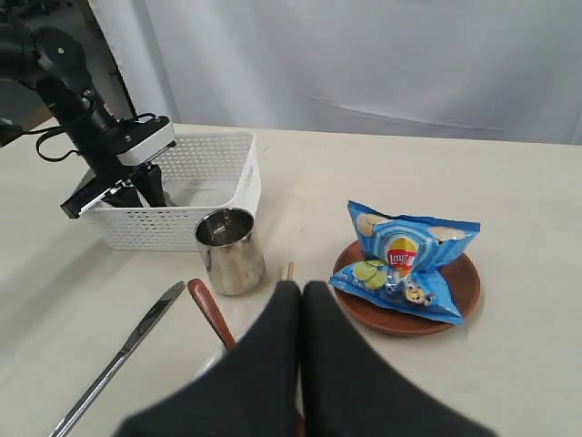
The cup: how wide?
I'd estimate 6.0 cm.
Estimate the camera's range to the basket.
70.9 cm from the camera.
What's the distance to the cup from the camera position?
45.4 cm, roughly.
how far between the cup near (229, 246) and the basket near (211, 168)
I get 28.0 cm.
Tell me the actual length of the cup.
Somewhere around 9.7 cm.
